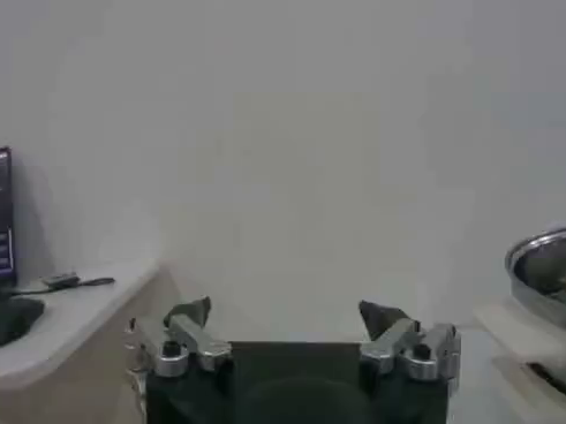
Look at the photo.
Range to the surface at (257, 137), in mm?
654
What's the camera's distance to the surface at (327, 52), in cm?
62.0
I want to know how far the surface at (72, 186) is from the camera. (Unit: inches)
27.0
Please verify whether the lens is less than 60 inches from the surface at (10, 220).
yes
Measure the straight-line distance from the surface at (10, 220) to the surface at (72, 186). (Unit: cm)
11.7
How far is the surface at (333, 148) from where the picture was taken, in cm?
65.0
